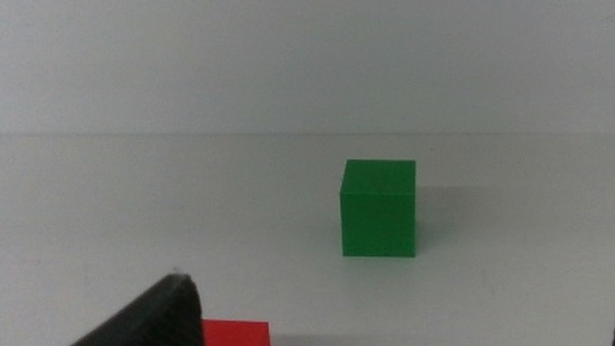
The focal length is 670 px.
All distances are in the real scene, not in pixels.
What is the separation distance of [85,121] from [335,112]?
251 mm

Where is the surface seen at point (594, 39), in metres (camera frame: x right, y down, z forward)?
(0.263, -0.122, 0.597)

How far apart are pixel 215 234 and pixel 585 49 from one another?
0.374 m

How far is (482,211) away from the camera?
1.691 feet

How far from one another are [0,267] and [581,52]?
0.507 meters

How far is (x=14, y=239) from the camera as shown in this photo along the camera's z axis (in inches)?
20.13

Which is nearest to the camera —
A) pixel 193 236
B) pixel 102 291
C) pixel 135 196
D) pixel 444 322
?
pixel 444 322

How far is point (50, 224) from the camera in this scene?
53.0 cm

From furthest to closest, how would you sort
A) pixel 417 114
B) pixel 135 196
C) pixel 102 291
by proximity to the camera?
pixel 417 114 → pixel 135 196 → pixel 102 291

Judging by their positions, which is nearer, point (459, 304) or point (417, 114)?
point (459, 304)

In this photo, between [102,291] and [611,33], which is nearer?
[102,291]

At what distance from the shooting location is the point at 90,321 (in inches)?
16.53

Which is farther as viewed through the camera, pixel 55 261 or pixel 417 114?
pixel 417 114

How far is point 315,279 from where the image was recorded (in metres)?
0.447

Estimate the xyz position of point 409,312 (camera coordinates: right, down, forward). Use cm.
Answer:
(6.2, 8.5, 41.1)

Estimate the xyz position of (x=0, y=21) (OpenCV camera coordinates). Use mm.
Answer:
(-287, -143, 659)

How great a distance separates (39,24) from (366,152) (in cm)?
33.0

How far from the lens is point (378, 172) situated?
477mm

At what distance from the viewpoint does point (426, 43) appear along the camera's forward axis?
61.8 cm

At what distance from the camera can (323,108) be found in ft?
2.164

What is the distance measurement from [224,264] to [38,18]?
0.341 metres

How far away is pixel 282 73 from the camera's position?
0.648 metres

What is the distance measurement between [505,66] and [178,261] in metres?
0.349
